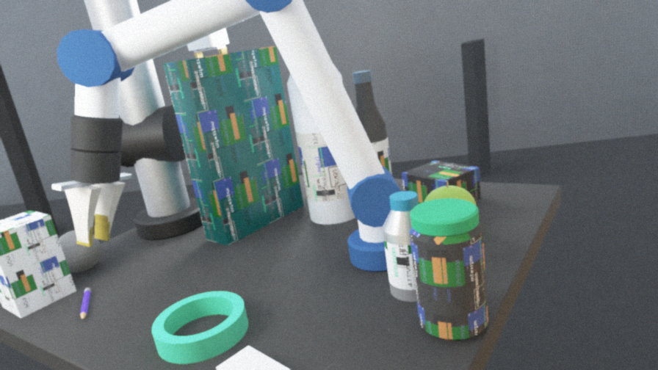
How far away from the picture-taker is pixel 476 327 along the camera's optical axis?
0.441m

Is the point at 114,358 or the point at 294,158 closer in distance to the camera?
the point at 114,358

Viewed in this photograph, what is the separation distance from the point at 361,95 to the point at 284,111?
14.2cm

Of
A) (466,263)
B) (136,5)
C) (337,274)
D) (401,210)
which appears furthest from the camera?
(136,5)

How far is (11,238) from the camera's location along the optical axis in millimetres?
611

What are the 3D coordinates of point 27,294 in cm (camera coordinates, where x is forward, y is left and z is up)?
(63.0, 40.4, -14.6)

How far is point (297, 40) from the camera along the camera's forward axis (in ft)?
1.727

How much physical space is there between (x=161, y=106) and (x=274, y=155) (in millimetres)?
212

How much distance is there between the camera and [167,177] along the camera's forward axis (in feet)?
2.723

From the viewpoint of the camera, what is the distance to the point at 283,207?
2.766 ft

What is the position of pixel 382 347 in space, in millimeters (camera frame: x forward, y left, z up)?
(455, -52, -157)

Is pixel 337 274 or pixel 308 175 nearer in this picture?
pixel 337 274

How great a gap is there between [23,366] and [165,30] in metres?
1.777

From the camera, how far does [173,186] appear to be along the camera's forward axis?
0.839 metres

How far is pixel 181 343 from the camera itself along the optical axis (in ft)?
1.548

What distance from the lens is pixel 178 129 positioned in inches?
32.68

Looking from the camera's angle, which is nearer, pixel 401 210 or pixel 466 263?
pixel 466 263

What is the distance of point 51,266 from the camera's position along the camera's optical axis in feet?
2.138

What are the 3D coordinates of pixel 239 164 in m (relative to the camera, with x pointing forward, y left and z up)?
(0.759, 0.145, 0.034)

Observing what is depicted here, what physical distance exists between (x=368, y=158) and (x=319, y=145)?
18.1 cm

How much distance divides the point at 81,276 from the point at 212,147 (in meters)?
0.288

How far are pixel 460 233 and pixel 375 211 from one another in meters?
0.175

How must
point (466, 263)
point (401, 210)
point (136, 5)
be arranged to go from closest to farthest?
point (466, 263), point (401, 210), point (136, 5)
